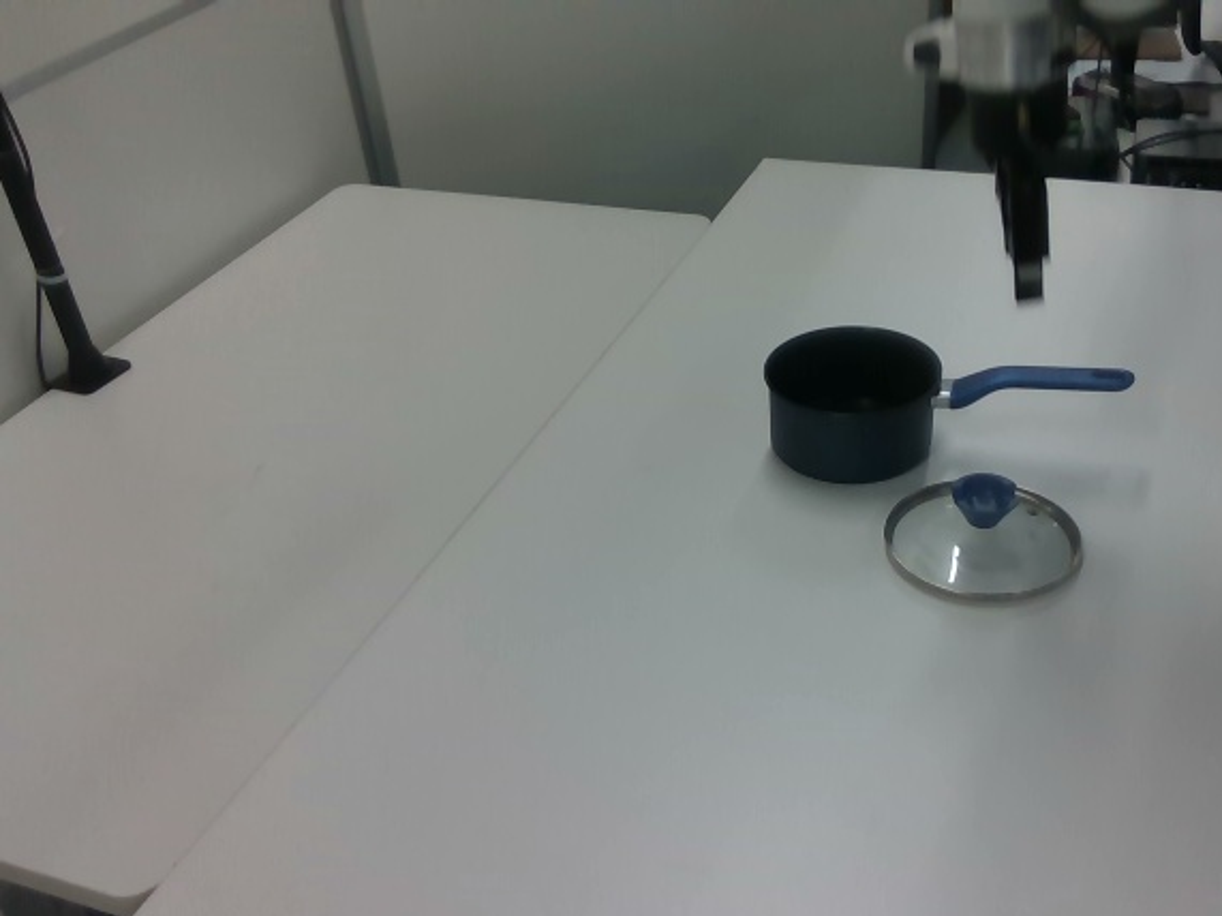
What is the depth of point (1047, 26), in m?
0.925
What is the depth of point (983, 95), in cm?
98.4
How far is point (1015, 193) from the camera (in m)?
0.972
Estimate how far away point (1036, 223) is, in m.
0.978
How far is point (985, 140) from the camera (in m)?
0.989
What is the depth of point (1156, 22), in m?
0.823
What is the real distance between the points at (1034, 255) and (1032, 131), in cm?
9.1
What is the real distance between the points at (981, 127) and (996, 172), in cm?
6.0
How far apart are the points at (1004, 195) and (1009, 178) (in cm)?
2.1
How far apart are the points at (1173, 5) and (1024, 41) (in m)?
0.135
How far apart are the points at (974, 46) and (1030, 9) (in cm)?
4.6
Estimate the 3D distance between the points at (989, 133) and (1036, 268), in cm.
11.0
